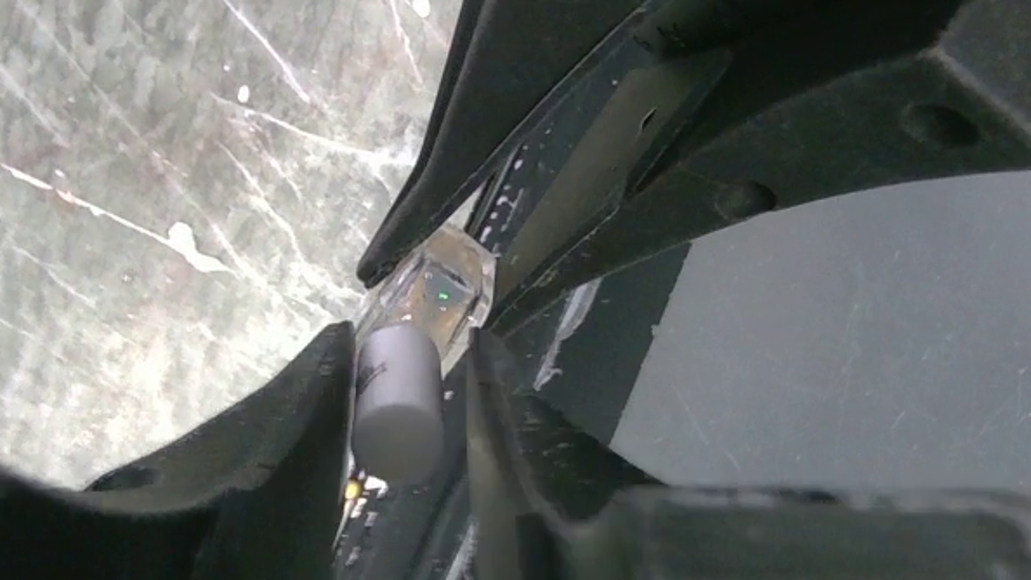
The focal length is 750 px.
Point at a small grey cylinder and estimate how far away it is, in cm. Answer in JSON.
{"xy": [398, 412], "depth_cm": 11.9}
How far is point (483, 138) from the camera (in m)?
0.12
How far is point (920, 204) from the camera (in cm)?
47.5
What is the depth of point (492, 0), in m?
0.11
